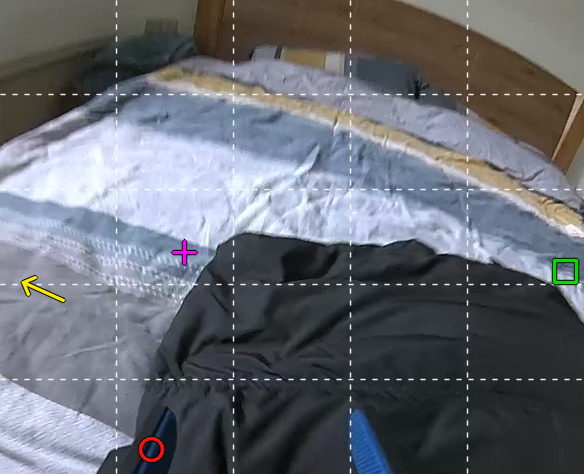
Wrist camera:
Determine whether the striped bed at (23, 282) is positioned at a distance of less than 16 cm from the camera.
nope
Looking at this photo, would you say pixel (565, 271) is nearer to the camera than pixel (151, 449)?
nope
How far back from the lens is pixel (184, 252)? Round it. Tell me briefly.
Pixel (184, 252) sits about 42 cm away.
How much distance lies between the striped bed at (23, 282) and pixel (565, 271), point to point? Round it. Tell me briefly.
Straight line: 99 cm.
